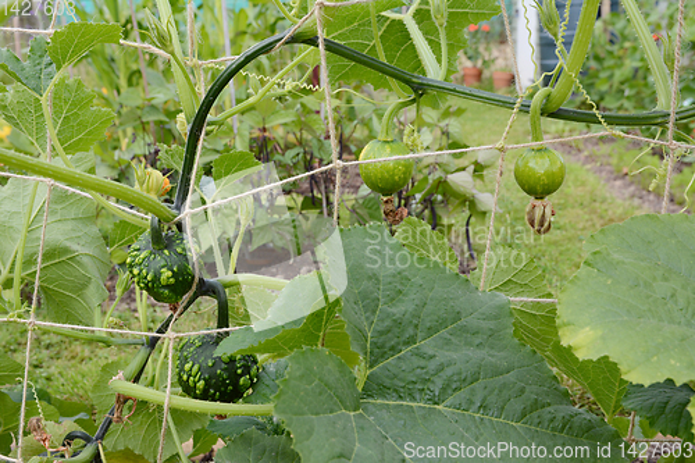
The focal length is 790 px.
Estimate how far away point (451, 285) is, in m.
0.558
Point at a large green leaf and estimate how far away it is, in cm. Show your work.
Position in the image: (426, 371)
Edge pixels: (295, 352), (615, 430)
Size in pixels = √((615 - 295)² + (430 - 352)²) = 329 px
Actual size ≈ 22.7 cm
Depth = focal length · actual size / size in pixels = 790 · 22.7 / 329 = 54.5 cm
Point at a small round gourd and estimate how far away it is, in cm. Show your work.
Position in the image: (214, 370)
Edge pixels: (178, 358), (252, 384)
Size in pixels = √((252 - 178)² + (384 - 358)²) = 78 px
Actual size ≈ 6.1 cm
Depth = focal length · actual size / size in pixels = 790 · 6.1 / 78 = 61.8 cm
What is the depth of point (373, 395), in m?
0.543
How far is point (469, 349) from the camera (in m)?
0.550
